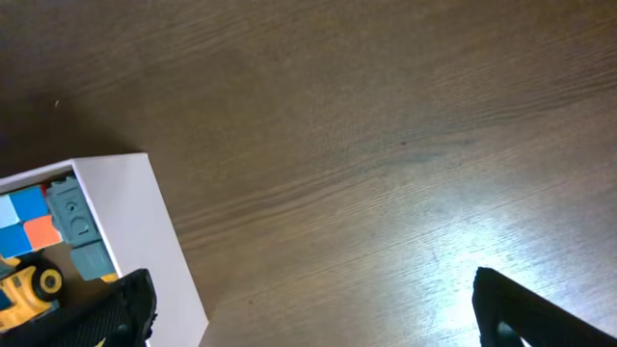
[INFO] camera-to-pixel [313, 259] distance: 12.6 in.
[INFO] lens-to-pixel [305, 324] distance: 12.9 in.
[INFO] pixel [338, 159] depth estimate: 12.3 in.
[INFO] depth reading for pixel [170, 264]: 11.0 in.
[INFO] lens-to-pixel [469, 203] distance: 12.7 in.
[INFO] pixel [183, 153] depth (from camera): 11.9 in.
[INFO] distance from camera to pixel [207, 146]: 12.0 in.
